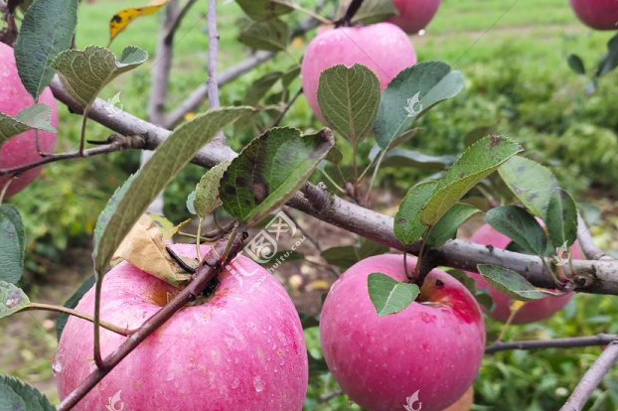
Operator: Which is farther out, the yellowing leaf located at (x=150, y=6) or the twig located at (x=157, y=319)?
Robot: The yellowing leaf, I'd say.
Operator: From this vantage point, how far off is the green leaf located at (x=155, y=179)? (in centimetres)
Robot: Close to 20 centimeters.
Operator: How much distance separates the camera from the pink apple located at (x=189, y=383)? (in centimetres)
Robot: Close to 24 centimeters.
